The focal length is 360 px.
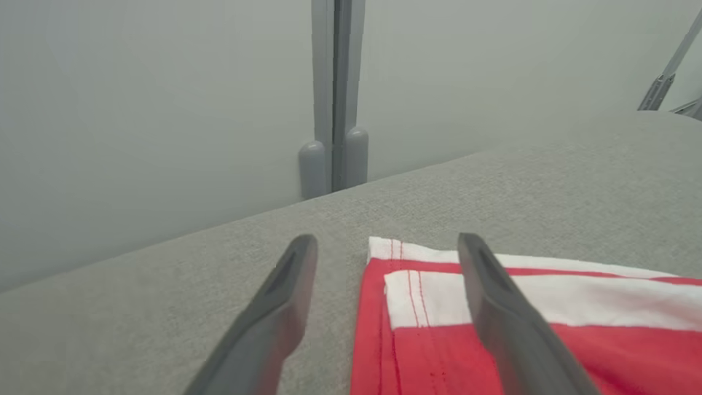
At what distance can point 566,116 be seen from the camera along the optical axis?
78.2 cm

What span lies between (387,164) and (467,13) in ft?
0.838

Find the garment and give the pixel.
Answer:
(655, 379)

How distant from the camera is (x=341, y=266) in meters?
0.178

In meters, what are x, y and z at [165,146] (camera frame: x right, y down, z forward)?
(-0.196, -0.054, 0.407)

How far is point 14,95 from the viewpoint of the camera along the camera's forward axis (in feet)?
1.046

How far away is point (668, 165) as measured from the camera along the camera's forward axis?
283mm

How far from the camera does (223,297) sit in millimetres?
161

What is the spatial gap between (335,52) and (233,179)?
0.671 ft

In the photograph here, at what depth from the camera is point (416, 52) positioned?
0.505 metres

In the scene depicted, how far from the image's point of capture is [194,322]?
151mm

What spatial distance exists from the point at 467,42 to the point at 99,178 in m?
0.503

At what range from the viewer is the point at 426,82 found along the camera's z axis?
54.5 centimetres

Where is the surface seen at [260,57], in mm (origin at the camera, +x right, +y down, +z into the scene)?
(-95, -149, 404)

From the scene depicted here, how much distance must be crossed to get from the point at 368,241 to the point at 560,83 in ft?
2.339

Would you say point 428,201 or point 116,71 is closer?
point 428,201

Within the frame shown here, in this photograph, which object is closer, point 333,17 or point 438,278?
point 438,278

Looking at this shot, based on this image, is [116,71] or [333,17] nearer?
[116,71]
